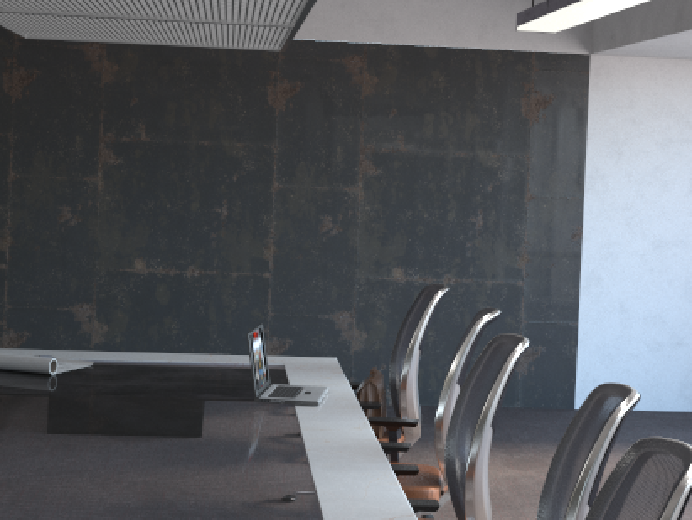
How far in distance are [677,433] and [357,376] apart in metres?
2.24

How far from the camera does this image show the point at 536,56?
10.5 metres

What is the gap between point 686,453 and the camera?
3285 mm

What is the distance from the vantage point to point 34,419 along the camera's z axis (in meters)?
5.58

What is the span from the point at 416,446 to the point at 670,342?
2546 mm

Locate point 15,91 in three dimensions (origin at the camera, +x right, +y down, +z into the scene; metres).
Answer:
(-2.25, -1.15, 10.24)

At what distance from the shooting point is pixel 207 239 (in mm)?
10424

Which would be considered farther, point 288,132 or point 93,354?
point 288,132

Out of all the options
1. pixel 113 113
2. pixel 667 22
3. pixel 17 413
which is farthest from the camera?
pixel 113 113

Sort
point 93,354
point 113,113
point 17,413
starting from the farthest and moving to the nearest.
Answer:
point 113,113, point 93,354, point 17,413

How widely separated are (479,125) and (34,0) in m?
5.20

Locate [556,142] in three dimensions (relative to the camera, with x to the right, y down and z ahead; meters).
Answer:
(1.50, -0.84, 10.56)

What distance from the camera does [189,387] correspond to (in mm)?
6427

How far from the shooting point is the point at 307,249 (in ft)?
34.4

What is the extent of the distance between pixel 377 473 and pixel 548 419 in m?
5.54

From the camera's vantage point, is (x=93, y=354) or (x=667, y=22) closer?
(x=93, y=354)

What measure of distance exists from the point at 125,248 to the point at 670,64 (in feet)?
13.4

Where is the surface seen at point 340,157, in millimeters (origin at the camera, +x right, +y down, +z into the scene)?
(-34, -721, 10444)

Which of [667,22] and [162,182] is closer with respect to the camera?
[667,22]

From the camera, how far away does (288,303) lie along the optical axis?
1050 cm

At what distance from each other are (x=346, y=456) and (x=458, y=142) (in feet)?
18.6

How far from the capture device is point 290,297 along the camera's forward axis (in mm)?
10498

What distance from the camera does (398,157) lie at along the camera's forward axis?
412 inches
